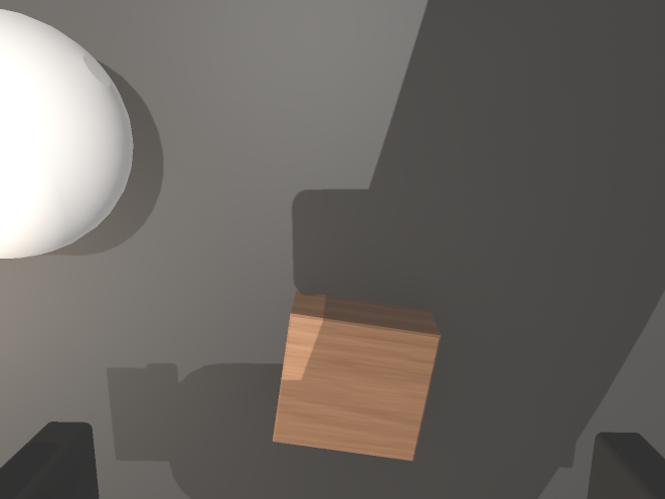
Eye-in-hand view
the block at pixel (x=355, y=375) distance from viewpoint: 148mm
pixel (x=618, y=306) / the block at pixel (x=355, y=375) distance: 87mm
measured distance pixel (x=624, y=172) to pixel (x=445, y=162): 53mm
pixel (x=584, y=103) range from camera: 150mm
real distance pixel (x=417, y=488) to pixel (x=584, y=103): 136mm
